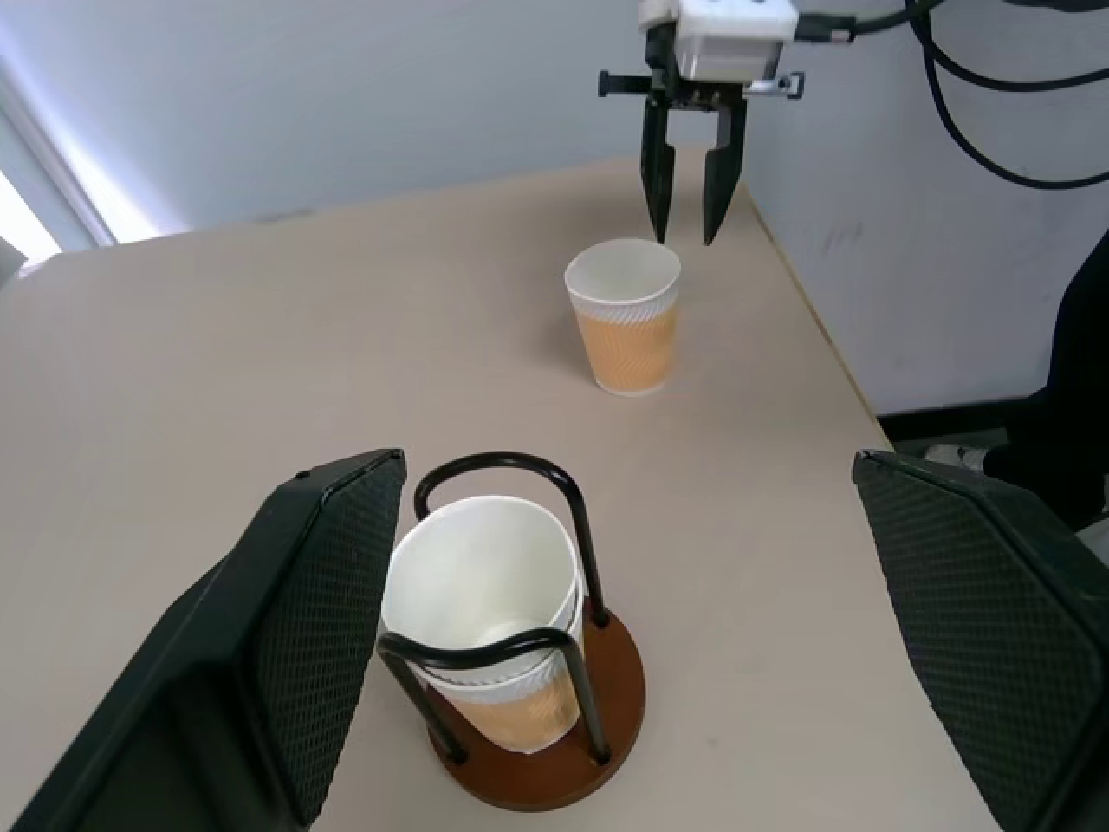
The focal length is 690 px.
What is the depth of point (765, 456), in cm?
38.1
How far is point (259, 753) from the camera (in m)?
0.063
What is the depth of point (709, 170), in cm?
38.5
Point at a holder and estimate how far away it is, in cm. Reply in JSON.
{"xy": [551, 779], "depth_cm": 26.3}
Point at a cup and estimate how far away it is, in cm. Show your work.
Location: (621, 281)
Edge pixels: (622, 240), (622, 394)
Size in pixels = 394 − 240 = 154 px
Actual size ≈ 9.5 cm
Distance = focal length × actual size ÷ size in pixels = 690 × 9.5 ÷ 154 = 42.6 cm
